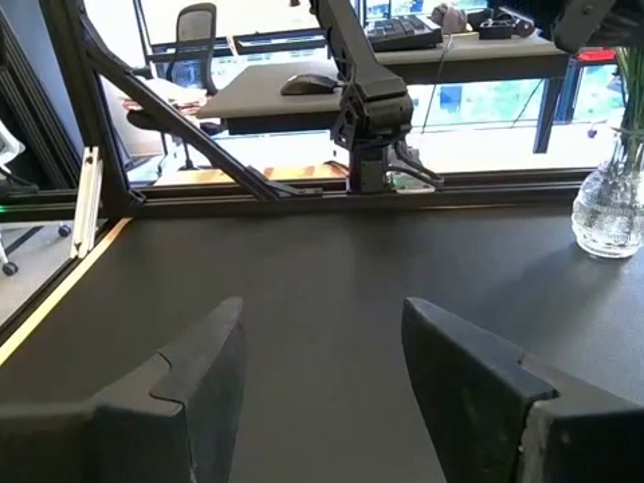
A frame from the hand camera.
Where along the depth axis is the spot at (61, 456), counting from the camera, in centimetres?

Roughly 3.3 cm.

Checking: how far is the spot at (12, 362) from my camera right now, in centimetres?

Roughly 36.5 cm.

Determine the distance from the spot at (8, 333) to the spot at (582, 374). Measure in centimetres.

Roughly 50.3 cm.

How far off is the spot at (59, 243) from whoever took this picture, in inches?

Roughly 90.1 in.

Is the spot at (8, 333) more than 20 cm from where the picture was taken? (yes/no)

Yes.

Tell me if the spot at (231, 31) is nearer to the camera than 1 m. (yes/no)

No.

